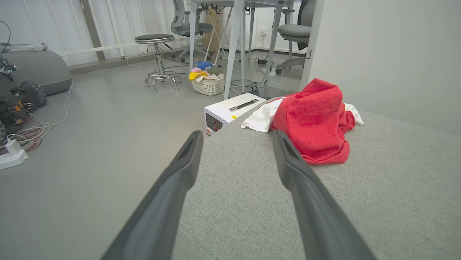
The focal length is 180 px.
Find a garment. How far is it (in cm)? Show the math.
Position in the image: (312, 118)
Edges: (291, 95), (349, 150)
Size in the image = sqrt((349 - 291)**2 + (150 - 95)**2) = 80 px
Actual size ~ 14.0 cm
Depth = focal length * actual size / size in the image = 180 * 14.0 / 80 = 31.5 cm
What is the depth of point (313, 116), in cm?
28.5
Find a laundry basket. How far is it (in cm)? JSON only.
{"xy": [210, 87], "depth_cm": 144.8}
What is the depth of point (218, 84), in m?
1.460
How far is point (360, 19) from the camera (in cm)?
56.6
